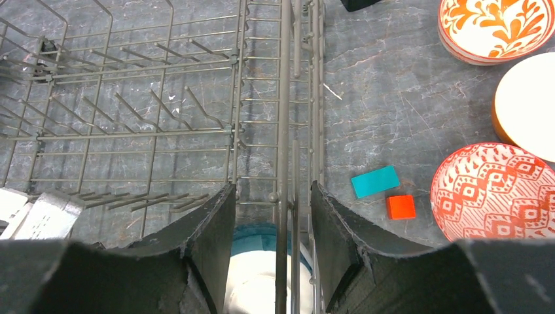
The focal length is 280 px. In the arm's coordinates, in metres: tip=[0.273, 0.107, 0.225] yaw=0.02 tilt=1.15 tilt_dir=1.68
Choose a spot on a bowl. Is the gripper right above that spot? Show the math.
Bowl: pixel (492, 191)
Spot straight below the gripper: (310, 213)
Offset right in the image ≈ 0.202 m
Offset up in the image ≈ 0.020 m
Image right, in the arm's axes = (cos(yaw), sin(yaw)) = (cos(0.02), sin(0.02)) = (1.000, 0.020)
Image up, in the arm's axes = (-sin(yaw), cos(yaw)) = (-0.020, 1.000)
Move = offset right * image right + offset up * image up = 0.202 * (1.000, 0.020) + 0.020 * (-0.020, 1.000) = (0.202, 0.024) m
New position = tip + move = (0.273, 0.107) + (0.202, 0.024) = (0.475, 0.131) m
Length of the move = sqrt(0.202^2 + 0.024^2) = 0.203 m
Lined up (within 0.02 m)? 0.203 >= 0.02, so no
